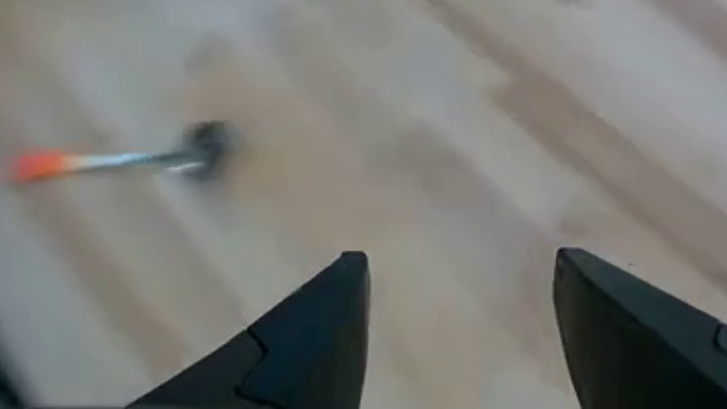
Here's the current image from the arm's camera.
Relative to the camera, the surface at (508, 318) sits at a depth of 0.281 meters.
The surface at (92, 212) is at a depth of 0.373 meters.
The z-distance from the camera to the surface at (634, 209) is 0.264 meters.
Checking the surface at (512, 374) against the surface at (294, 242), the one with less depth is the surface at (512, 374).
